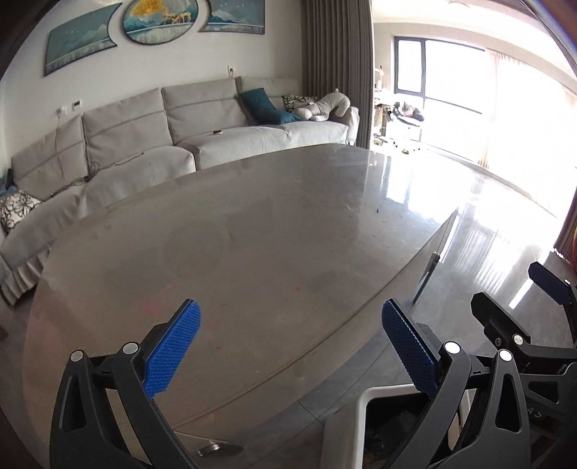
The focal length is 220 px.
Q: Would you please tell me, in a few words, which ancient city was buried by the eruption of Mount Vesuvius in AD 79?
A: Pompeii (along with Herculaneum)
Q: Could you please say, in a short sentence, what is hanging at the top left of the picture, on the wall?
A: Those are pieces of wall art, including a round one in the middle.
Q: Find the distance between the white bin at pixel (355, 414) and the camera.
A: 23.4 cm
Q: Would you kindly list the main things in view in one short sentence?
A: There is a large glossy table, a long sofa with cushions, pictures on the wall, a curtain, a window, a white bin and black gripper fingers with blue pads.
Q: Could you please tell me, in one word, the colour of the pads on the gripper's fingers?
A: Blue
